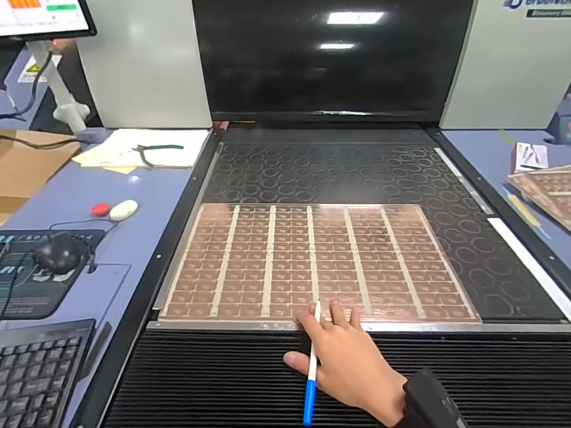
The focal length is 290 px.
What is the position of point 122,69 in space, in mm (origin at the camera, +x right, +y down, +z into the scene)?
(-511, -455, 907)

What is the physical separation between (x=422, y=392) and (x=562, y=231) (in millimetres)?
541

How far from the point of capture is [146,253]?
0.571 meters

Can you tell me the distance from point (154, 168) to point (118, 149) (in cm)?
17.0

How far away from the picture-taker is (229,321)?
464 millimetres

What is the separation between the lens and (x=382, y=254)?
0.564 meters

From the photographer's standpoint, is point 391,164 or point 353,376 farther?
point 391,164

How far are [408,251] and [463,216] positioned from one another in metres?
0.186

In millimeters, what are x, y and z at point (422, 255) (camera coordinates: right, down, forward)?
(267, 81, 562)

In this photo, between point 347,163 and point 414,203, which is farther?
point 347,163

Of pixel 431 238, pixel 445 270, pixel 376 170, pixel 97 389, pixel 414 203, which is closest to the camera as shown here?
pixel 97 389

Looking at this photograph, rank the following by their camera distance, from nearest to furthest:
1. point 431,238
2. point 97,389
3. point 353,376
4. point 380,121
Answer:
point 353,376 < point 97,389 < point 431,238 < point 380,121

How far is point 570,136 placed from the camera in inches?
49.75

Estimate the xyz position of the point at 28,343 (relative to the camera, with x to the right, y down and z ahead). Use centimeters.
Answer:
(-35.9, 18.1, 40.4)

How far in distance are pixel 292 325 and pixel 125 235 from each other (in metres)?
0.403

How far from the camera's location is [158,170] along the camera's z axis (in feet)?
2.588

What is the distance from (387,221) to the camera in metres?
0.628

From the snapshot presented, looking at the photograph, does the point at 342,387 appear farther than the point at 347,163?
No

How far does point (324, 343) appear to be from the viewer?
37.9 centimetres

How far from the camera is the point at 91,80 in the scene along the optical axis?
0.905m

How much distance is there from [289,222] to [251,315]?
23.1 cm

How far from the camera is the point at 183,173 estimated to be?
786 millimetres

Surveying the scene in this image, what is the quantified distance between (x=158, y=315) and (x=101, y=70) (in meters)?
0.829
